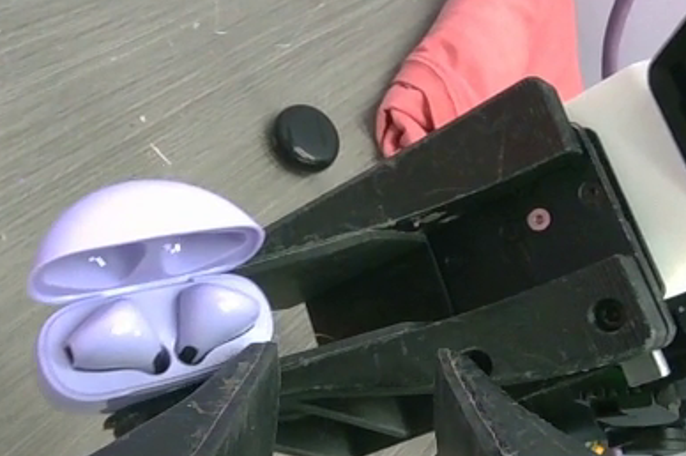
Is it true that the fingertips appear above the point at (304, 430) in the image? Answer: Yes.
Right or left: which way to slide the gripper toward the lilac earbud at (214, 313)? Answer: Left.
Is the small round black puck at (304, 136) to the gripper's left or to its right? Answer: Left.
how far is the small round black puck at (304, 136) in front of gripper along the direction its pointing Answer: Approximately 0.290 meters.
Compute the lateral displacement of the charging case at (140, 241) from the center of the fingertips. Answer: Left 0.039 meters.
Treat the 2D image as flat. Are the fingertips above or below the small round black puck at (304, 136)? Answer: Below.
